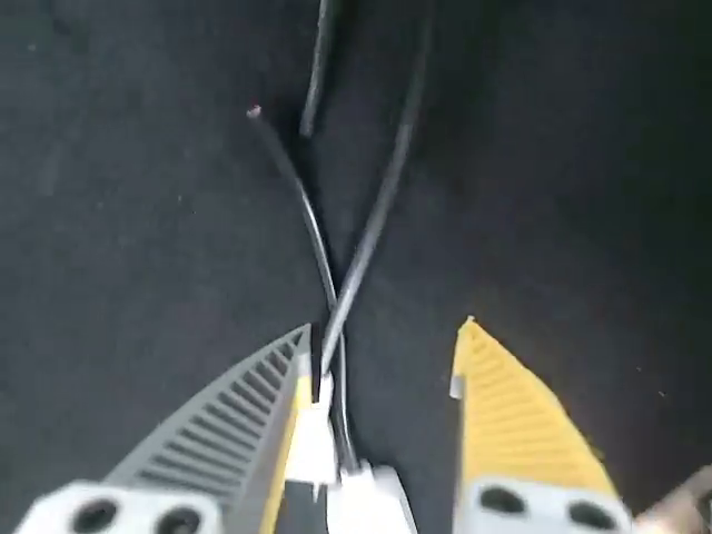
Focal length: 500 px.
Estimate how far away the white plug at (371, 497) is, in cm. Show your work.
Real size ≈ 3.0 cm
Opposite edges: (327, 497), (405, 497)
Size in pixels = 405 - 327 = 78 px
Depth = focal length · real size / size in pixels = 500 · 3.0 / 78 = 19.2 cm
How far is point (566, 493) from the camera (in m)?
0.075
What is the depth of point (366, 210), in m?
0.156
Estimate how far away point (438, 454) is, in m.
0.196
